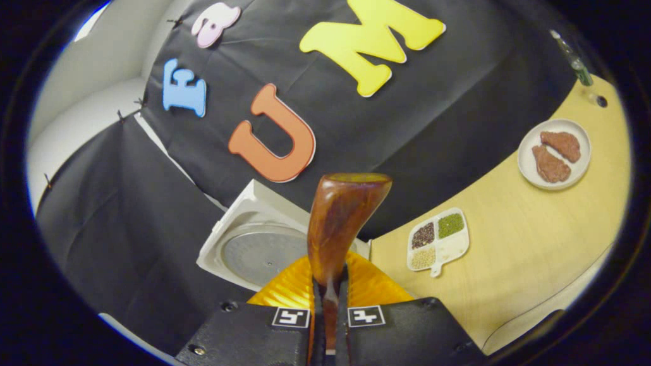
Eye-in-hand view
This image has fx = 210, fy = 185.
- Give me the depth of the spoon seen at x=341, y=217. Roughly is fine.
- 8 cm.
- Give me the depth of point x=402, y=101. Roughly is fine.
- 47 cm.
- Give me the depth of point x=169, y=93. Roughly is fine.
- 62 cm.
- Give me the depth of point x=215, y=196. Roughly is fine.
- 78 cm.
